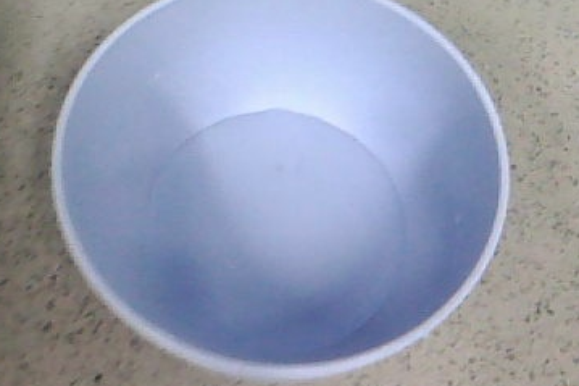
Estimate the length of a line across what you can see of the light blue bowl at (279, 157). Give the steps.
Real size ≈ 14.6 cm
Opposite edges: (54, 176), (507, 176)
Size in the image = 507 - 54 = 453 px
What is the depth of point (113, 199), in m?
0.29
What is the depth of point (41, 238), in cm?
31.9
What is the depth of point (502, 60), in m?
0.37
